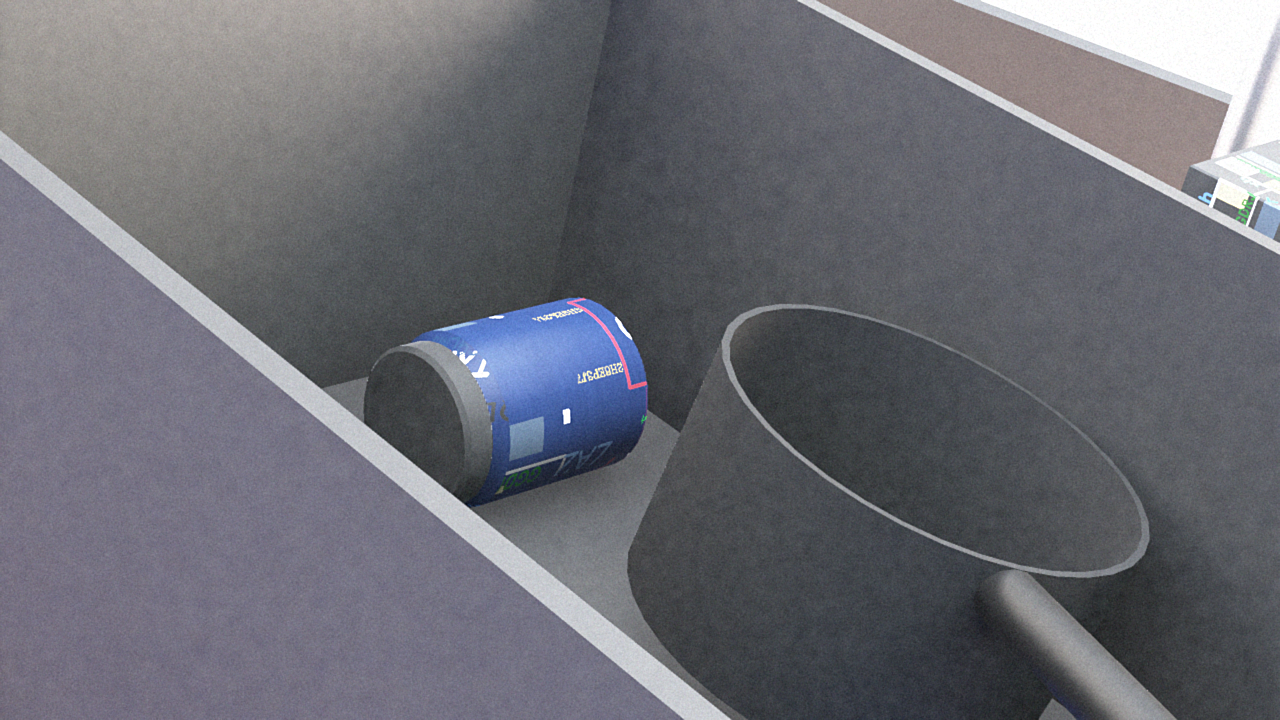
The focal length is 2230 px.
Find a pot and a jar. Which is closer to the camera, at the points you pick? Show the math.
Pot: pixel (861, 580), depth: about 74.3 cm
Jar: pixel (512, 399), depth: about 90.8 cm
Comparison: 74.3 < 90.8
Closer to the camera: pot
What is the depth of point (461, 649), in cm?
53.9
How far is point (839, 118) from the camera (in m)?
0.934
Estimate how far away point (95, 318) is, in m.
0.633
